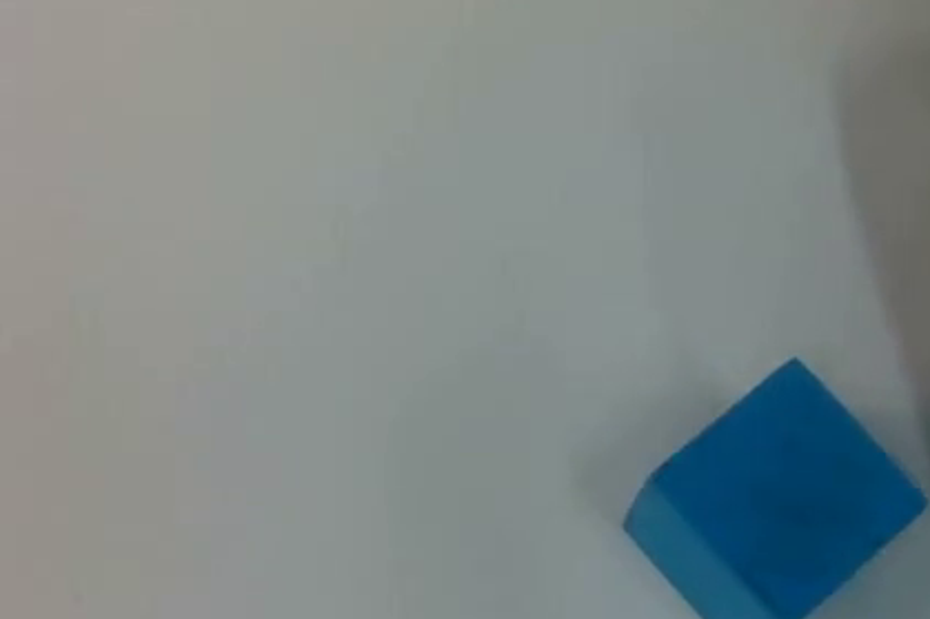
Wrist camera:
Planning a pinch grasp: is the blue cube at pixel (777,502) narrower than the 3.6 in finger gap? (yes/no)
yes
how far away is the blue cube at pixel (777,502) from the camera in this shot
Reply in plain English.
The distance between the camera and the blue cube at pixel (777,502) comes out to 12 in.
